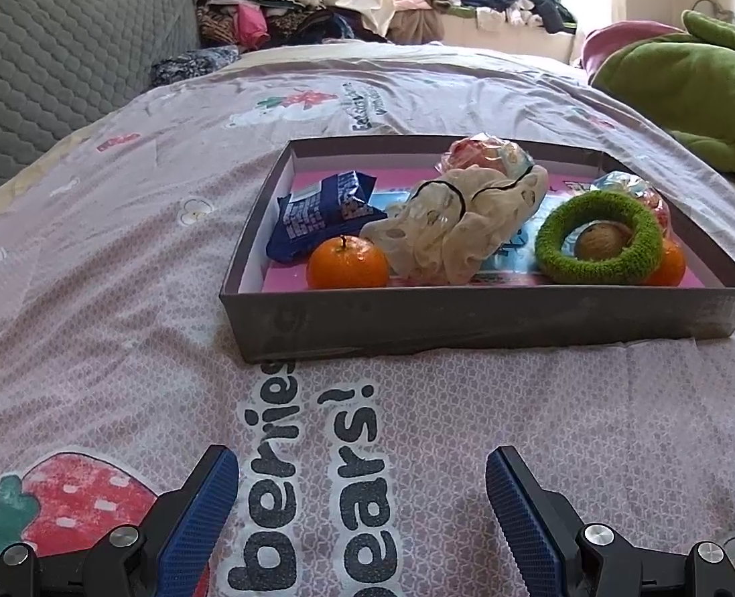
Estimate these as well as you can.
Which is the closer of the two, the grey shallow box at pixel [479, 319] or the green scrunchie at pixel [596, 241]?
the grey shallow box
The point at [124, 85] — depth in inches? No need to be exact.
35 inches
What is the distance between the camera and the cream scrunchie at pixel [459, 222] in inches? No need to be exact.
7 inches
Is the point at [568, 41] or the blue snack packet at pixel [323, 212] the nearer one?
the blue snack packet at pixel [323, 212]
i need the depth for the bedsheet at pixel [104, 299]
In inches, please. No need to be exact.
8 inches
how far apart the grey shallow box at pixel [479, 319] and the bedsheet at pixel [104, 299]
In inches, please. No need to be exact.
8 inches
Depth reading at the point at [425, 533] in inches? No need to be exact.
4 inches
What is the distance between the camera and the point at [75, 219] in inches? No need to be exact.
12 inches
